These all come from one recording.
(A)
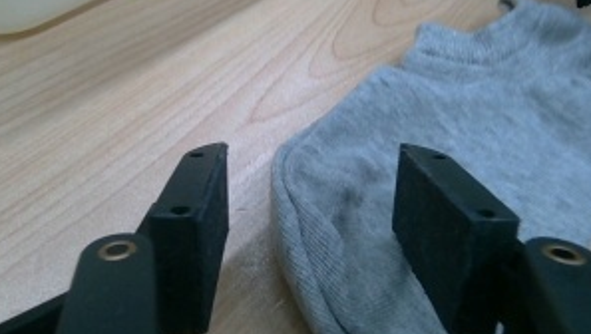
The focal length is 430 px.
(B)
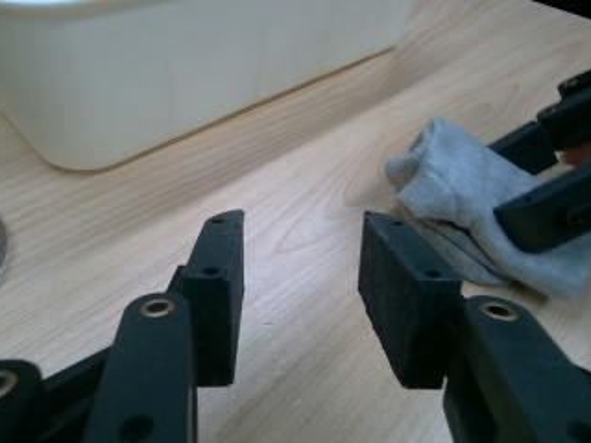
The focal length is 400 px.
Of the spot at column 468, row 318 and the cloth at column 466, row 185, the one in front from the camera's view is the spot at column 468, row 318.
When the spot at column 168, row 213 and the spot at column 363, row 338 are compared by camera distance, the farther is the spot at column 168, row 213.
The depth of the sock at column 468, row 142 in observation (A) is 5 inches.
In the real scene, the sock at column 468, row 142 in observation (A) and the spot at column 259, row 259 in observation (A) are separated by 3 inches, point to point.
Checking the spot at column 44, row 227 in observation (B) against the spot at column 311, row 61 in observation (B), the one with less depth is the spot at column 44, row 227 in observation (B).
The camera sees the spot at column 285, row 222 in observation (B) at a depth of 7 inches.
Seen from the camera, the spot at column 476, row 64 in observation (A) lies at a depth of 6 inches.
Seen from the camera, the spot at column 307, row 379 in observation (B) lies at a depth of 5 inches.
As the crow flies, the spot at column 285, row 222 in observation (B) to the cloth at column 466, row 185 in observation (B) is 3 inches.
